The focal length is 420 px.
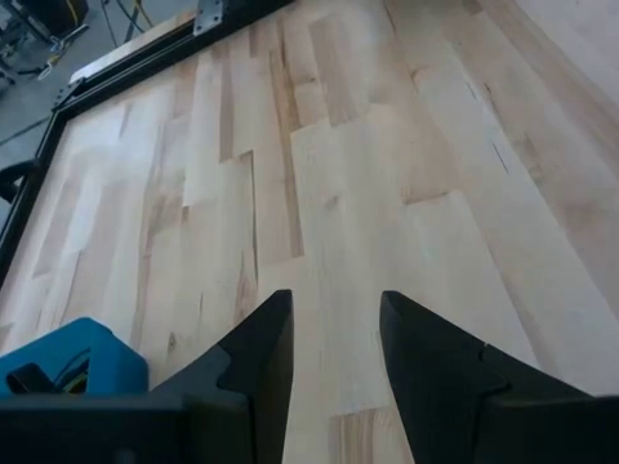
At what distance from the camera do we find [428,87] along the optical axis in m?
0.390

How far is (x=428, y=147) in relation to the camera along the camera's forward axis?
1.152 feet

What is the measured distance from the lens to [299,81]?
18.94 inches

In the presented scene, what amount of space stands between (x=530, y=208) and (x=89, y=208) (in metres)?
0.487

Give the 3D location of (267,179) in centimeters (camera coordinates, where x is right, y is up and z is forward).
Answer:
(-4.1, 5.1, 41.0)

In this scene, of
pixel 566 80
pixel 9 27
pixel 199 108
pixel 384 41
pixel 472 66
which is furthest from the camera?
pixel 9 27

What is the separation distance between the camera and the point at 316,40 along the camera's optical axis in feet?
1.691

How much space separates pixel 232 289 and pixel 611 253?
0.268 meters

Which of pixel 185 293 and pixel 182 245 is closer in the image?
pixel 185 293

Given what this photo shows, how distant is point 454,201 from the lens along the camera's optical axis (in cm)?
31.2

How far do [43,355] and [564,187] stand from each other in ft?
1.337

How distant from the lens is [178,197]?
17.89 inches

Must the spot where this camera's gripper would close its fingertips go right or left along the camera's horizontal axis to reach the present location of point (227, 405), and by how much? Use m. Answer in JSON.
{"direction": "left", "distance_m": 0.017}

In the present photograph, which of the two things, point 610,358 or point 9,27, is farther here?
point 9,27

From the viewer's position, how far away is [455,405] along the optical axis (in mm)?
66

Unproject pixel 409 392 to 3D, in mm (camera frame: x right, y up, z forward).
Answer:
(20, -33, 85)

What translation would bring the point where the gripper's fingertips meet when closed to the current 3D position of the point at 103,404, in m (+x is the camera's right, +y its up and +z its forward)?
(-0.025, 0.006, -0.075)

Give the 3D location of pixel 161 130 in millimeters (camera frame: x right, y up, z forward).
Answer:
(-196, 134, 548)

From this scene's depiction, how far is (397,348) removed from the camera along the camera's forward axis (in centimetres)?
9.1

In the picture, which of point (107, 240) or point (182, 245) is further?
point (107, 240)

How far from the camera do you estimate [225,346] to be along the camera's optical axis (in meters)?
0.073

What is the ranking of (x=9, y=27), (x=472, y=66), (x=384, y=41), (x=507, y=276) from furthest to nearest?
(x=9, y=27), (x=384, y=41), (x=472, y=66), (x=507, y=276)

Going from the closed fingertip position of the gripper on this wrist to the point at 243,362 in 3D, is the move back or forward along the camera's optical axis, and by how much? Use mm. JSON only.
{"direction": "back", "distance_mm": 43}

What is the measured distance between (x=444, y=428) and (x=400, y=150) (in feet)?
1.031

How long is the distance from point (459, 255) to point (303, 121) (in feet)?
0.746

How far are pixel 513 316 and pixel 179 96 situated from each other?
1.666 ft

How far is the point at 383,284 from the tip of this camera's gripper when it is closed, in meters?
0.196
